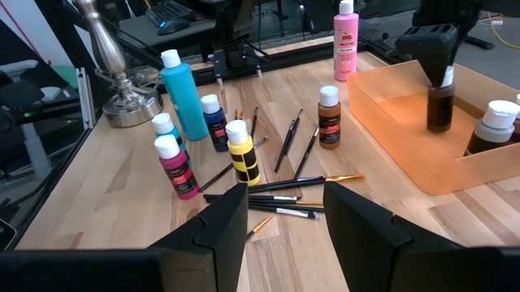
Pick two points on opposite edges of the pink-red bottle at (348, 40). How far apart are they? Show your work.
Physical size ≈ 4.7 cm
Endpoints: (334, 40), (357, 40)
Size in pixels = 357 - 334 = 23 px
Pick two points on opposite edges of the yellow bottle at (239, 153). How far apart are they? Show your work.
Physical size ≈ 3.2 cm
Endpoints: (230, 155), (253, 150)
Size in pixels = √((253 - 230)² + (155 - 150)²) = 24 px
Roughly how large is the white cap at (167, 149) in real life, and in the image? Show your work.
Physical size ≈ 3.2 cm
Endpoints: (162, 135), (171, 158)
Size in pixels = √((171 - 162)² + (158 - 135)²) = 25 px
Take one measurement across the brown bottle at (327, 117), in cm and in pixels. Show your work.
Physical size ≈ 3.1 cm
Endpoints: (318, 117), (340, 117)
Size in pixels = 340 - 318 = 22 px
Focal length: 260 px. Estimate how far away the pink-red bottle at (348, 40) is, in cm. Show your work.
Distance = focal length × physical size / size in pixels = 260 × 4.7 / 23 = 53.1 cm
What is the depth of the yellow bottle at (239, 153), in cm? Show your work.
Distance = focal length × physical size / size in pixels = 260 × 3.2 / 24 = 34.7 cm
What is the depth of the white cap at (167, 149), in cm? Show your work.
Distance = focal length × physical size / size in pixels = 260 × 3.2 / 25 = 33.3 cm
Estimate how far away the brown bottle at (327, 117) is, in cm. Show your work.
Distance = focal length × physical size / size in pixels = 260 × 3.1 / 22 = 36.6 cm
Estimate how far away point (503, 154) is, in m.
0.287
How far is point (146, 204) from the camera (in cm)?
38.9
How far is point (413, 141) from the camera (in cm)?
32.1
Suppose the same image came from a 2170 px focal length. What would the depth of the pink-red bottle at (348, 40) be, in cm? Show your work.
Distance = focal length × physical size / size in pixels = 2170 × 4.7 / 23 = 443.4 cm
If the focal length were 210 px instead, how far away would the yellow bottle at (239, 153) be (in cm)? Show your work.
Distance = focal length × physical size / size in pixels = 210 × 3.2 / 24 = 28.0 cm
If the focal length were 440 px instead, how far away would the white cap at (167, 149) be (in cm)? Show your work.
Distance = focal length × physical size / size in pixels = 440 × 3.2 / 25 = 56.3 cm
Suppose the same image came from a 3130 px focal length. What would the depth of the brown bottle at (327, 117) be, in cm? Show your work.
Distance = focal length × physical size / size in pixels = 3130 × 3.1 / 22 = 441.0 cm
